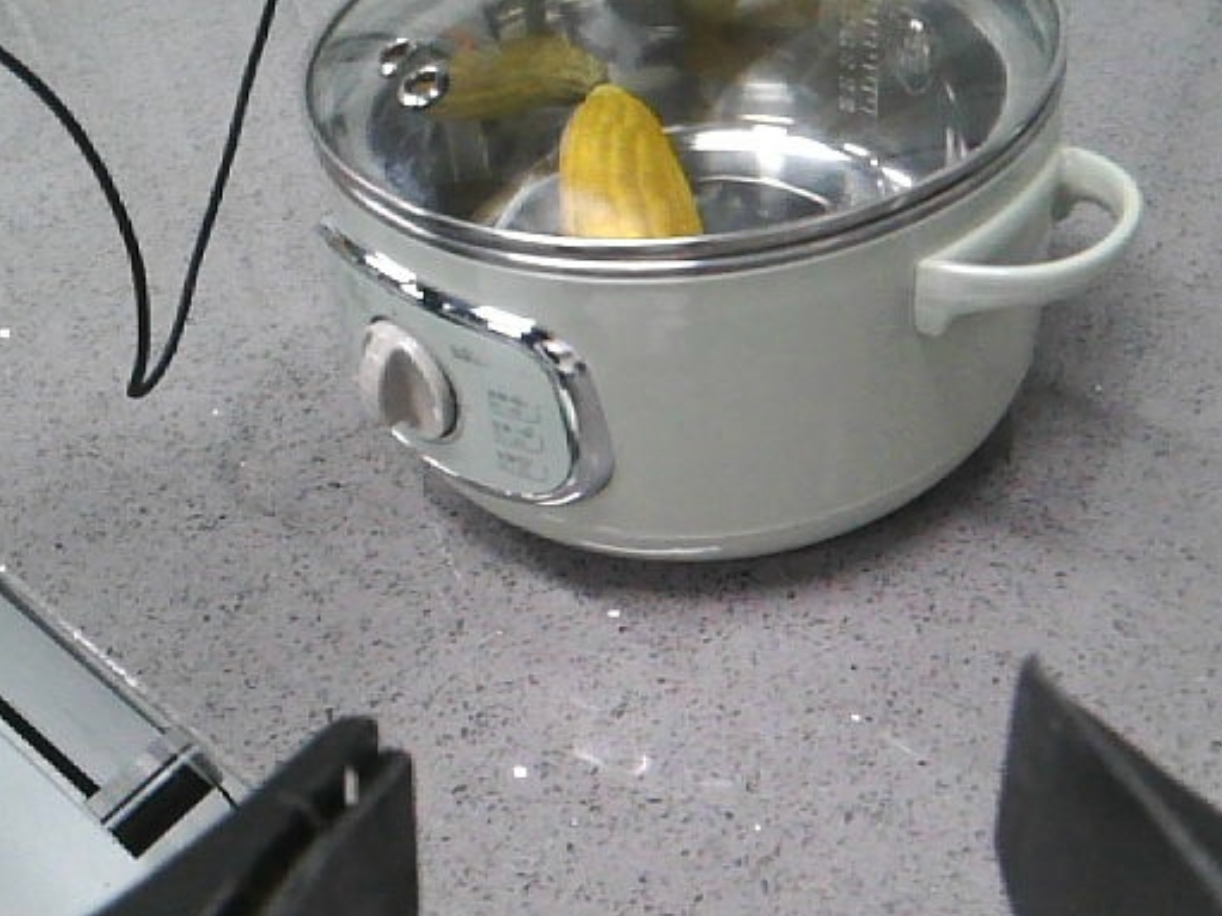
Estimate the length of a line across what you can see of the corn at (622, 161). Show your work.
Real size ≈ 4.3 cm
Opposite edges: (560, 161), (677, 161)
Size in the image = 677 − 560 = 117 px
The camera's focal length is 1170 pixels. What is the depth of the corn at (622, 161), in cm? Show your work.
Distance from the camera = focal length × real size ÷ size in the image = 1170 × 4.3 ÷ 117 = 43.0 cm
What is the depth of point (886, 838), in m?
0.332
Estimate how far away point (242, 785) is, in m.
0.363
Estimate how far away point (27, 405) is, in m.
0.494
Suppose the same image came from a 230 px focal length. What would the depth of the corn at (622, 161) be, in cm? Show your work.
Distance from the camera = focal length × real size ÷ size in the image = 230 × 4.3 ÷ 117 = 8.5 cm
